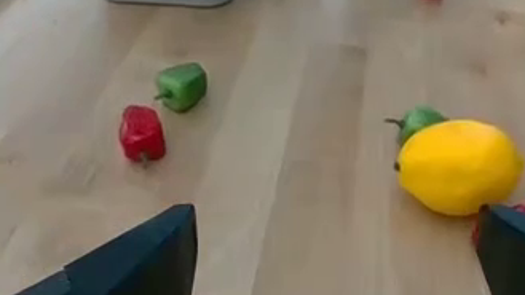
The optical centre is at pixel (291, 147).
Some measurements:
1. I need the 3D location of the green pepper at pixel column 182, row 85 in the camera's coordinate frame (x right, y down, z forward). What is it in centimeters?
(-7.4, -4.3, 35.4)
